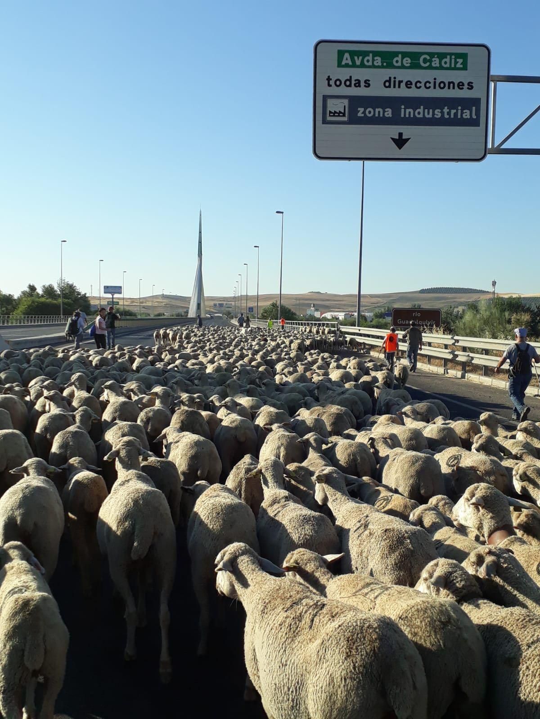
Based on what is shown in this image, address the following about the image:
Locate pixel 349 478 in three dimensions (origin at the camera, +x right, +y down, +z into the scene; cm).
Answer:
(78, 116, 652)

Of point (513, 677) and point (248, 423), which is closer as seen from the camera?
point (513, 677)

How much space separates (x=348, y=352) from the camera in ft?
102

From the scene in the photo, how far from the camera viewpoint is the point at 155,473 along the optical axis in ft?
21.1

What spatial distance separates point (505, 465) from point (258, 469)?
278 centimetres

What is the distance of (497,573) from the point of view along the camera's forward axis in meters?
3.88

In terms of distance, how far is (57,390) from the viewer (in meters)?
11.0

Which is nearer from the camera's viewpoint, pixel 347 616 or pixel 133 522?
pixel 347 616

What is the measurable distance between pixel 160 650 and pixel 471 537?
2477 mm

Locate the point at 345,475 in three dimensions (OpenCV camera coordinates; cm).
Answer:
(75, 114, 660)

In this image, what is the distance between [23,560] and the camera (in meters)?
4.41

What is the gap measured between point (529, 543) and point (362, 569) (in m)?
1.32

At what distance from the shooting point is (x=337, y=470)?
6.11 metres

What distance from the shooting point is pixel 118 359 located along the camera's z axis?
17844mm

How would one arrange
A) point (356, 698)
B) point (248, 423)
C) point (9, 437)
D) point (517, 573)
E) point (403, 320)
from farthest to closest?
1. point (403, 320)
2. point (248, 423)
3. point (9, 437)
4. point (517, 573)
5. point (356, 698)

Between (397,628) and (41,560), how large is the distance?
3140 millimetres

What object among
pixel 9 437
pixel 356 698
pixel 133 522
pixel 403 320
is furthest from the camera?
pixel 403 320

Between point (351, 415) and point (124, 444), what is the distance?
4285 mm

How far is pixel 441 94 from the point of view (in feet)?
36.5

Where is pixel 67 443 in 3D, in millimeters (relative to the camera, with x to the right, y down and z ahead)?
(-2247, 935, 7438)

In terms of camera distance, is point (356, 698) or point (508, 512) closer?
point (356, 698)

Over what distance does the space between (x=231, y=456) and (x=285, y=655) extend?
5.05 meters

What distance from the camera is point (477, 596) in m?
3.74
